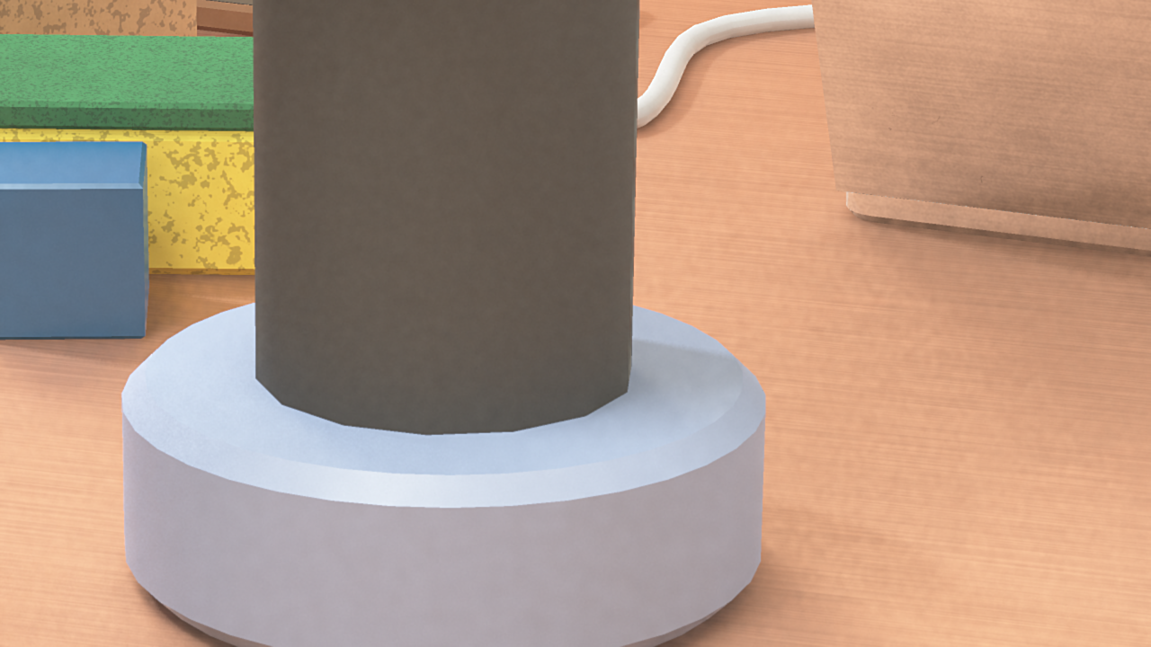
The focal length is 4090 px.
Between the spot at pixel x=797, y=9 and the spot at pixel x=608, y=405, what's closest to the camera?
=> the spot at pixel x=608, y=405
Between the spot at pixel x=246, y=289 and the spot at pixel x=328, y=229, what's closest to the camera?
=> the spot at pixel x=328, y=229
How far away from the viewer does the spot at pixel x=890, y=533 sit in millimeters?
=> ~726 mm
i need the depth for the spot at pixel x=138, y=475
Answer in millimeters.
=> ~680 mm
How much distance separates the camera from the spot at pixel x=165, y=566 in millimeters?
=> ~675 mm
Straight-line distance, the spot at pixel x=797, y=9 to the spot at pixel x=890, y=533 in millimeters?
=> ~368 mm
